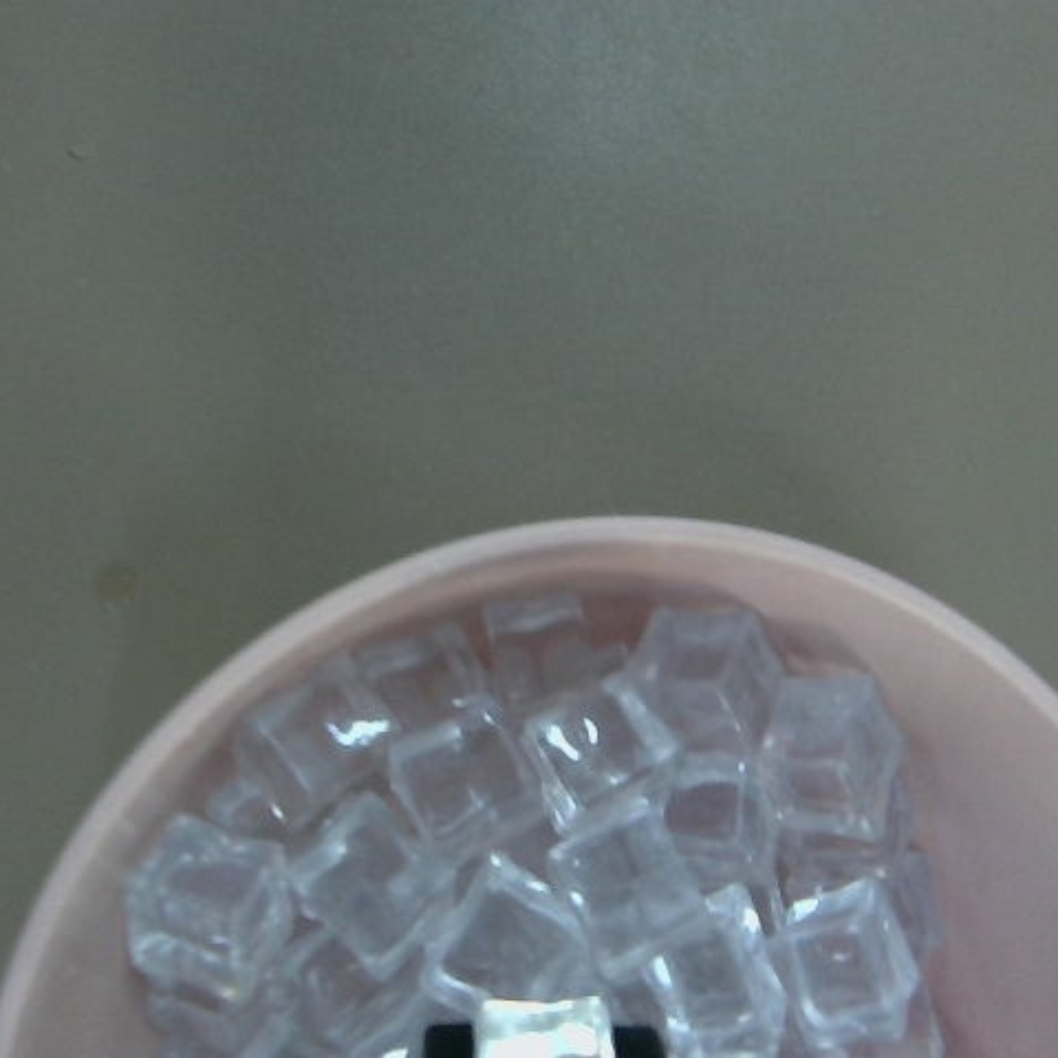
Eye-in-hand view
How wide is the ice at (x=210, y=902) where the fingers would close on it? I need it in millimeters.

31

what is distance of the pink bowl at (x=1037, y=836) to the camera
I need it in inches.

7.3

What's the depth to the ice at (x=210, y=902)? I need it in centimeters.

18.6

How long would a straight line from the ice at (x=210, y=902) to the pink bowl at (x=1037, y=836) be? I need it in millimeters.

152

